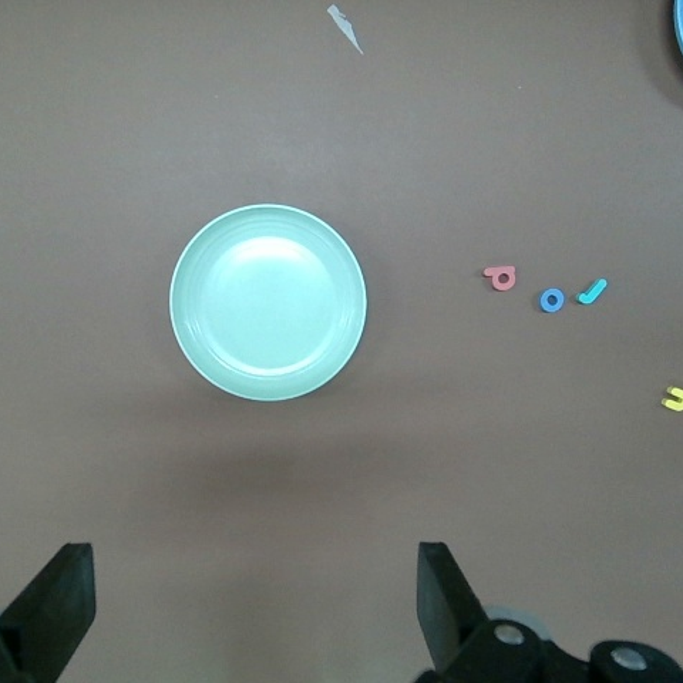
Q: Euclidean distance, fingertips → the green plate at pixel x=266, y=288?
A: 426 mm
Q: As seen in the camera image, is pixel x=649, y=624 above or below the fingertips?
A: below
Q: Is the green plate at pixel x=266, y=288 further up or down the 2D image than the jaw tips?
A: up
